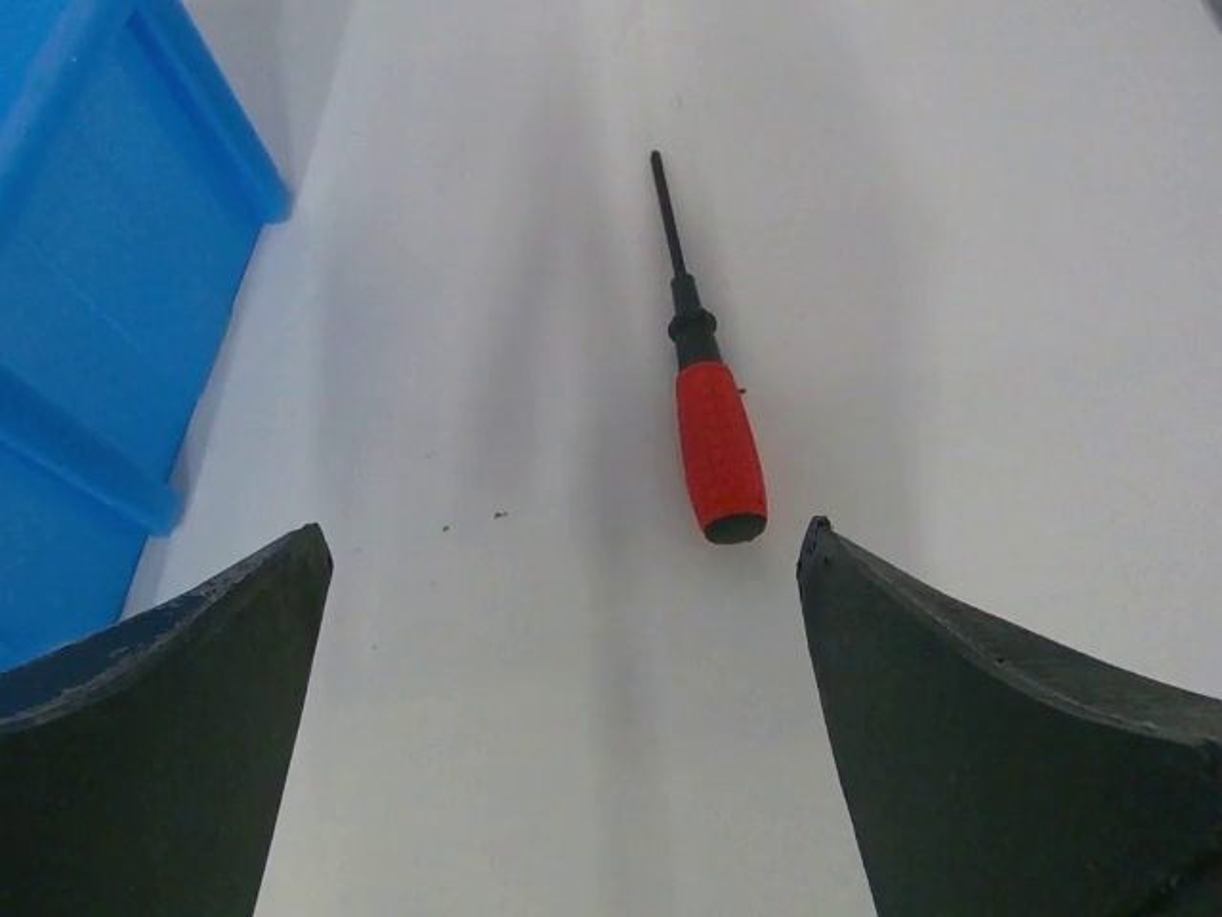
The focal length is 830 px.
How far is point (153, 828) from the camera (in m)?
0.087
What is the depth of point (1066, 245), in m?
0.281
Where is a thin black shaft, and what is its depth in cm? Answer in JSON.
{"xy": [669, 218], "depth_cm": 30.6}
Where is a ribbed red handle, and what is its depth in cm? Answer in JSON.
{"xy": [715, 425], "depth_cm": 24.9}
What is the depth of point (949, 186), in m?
0.299
